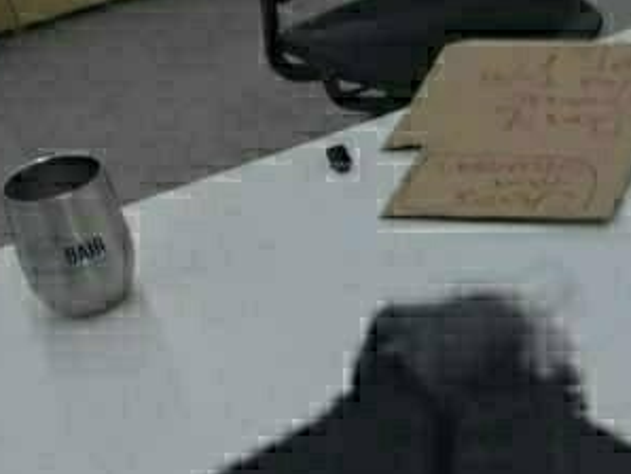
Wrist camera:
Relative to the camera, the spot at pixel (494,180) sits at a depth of 104.2 cm.
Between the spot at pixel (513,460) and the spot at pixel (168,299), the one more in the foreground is the spot at pixel (513,460).
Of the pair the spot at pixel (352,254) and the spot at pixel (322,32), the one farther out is the spot at pixel (322,32).
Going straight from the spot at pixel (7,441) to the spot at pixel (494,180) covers 40.0 cm.
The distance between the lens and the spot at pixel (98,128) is 334.3 cm.
